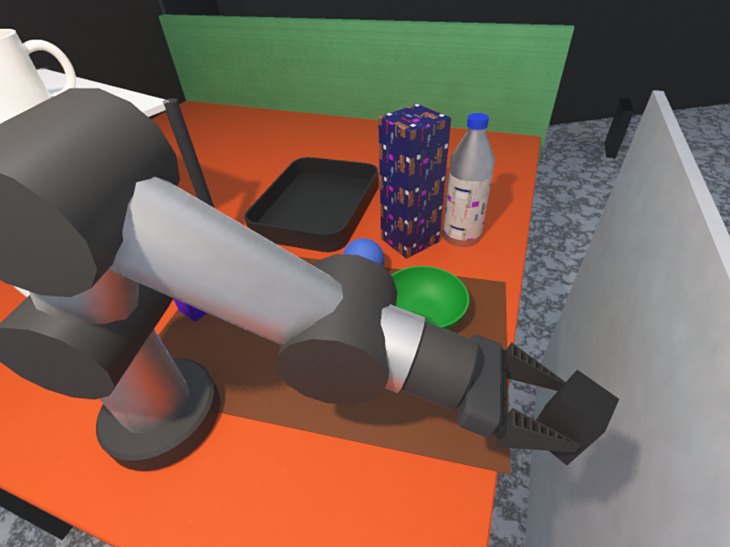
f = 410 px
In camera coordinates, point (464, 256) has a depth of 27.1 in.
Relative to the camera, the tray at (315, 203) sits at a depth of 32.6 in.
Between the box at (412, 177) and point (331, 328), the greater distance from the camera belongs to the box at (412, 177).
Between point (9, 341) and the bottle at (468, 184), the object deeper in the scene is the bottle at (468, 184).
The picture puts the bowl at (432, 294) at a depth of 24.2 in.
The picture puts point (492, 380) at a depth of 14.4 in.
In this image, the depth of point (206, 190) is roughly 24.5 in.
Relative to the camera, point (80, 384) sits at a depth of 13.6 in.
